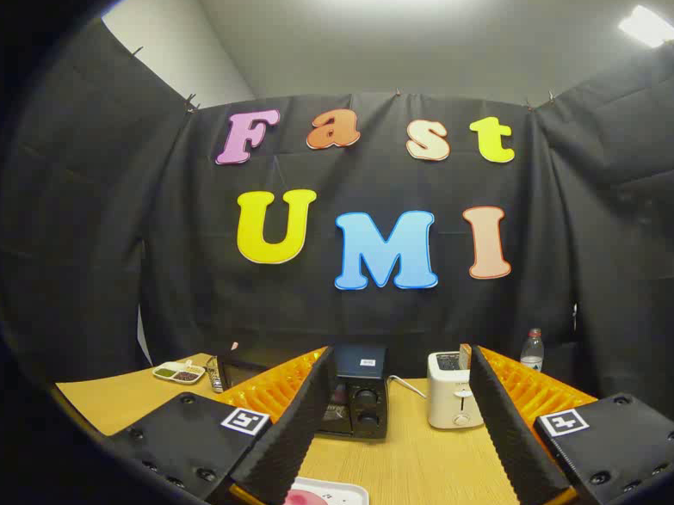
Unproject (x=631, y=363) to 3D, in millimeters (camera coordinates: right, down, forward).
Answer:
(764, 384, 387)

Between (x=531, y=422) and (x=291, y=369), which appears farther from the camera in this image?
(x=291, y=369)

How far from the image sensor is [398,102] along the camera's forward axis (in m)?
1.109

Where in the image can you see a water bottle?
(533, 349)

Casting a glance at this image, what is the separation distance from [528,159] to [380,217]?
70.6 centimetres

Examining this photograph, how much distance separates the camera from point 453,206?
967 millimetres

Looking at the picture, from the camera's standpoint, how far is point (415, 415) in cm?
53.2

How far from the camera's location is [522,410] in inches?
2.74

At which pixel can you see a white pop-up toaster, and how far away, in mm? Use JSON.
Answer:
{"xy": [453, 390], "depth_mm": 441}

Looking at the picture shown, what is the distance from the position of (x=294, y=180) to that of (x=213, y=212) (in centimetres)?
38.7

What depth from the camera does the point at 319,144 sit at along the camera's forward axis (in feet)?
3.667

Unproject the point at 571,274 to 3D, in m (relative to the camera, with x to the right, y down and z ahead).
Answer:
(0.804, 0.102, 0.732)

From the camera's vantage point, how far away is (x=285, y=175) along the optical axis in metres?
1.103

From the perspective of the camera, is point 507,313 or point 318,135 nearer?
point 507,313

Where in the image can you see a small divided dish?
[177,372]

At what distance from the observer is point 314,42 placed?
1977 millimetres

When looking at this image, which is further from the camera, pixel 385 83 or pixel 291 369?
pixel 385 83

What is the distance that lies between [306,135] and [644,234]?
52.37 inches

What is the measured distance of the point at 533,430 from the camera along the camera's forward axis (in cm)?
5.7

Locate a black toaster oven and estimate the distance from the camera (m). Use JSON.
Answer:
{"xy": [360, 394], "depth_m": 0.427}

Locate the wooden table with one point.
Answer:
(416, 472)

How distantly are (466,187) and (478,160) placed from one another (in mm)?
163
